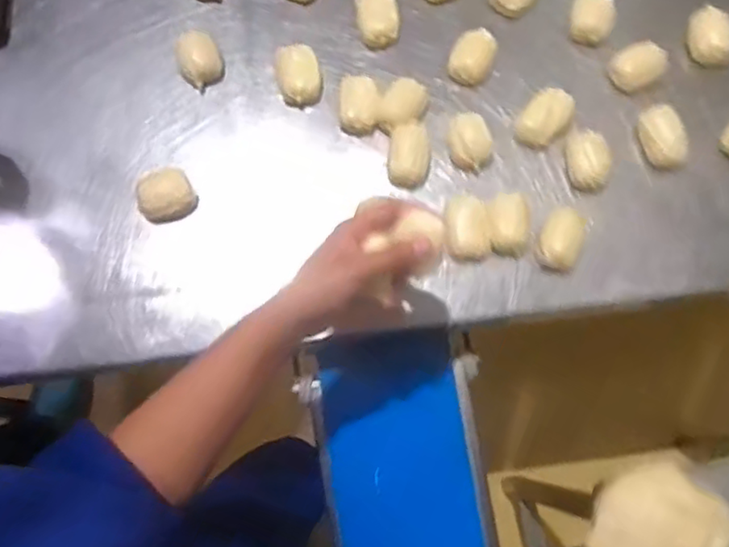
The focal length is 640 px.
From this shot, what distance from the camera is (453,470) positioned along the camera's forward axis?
69.6 centimetres

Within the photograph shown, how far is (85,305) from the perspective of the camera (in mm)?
645

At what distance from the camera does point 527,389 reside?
4.863 ft

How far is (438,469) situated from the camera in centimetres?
69.7

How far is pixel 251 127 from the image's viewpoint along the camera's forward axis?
2.263 ft

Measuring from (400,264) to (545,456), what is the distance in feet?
3.861

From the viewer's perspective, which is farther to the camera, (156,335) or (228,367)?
(156,335)

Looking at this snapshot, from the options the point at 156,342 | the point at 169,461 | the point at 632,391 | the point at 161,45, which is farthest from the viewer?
the point at 632,391

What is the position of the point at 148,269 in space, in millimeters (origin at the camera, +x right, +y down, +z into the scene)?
(-219, -4, 654)

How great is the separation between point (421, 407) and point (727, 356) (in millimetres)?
1011

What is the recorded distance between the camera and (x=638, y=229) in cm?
65.5

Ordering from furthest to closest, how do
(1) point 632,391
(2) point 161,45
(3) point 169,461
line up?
(1) point 632,391
(2) point 161,45
(3) point 169,461

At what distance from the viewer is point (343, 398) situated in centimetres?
71.7

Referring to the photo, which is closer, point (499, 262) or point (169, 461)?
point (169, 461)

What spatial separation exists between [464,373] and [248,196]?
310mm

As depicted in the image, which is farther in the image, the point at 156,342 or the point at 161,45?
the point at 161,45

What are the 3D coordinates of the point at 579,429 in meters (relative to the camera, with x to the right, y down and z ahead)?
(0.499, 0.362, 1.491)

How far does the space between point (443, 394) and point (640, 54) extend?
1.384 feet

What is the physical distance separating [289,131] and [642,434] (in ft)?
3.869

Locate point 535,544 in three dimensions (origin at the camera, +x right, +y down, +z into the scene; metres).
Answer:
(0.336, 0.533, 1.267)

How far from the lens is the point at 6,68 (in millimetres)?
708

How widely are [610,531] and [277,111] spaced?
51.1 cm

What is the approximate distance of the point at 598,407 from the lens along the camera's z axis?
58.31 inches
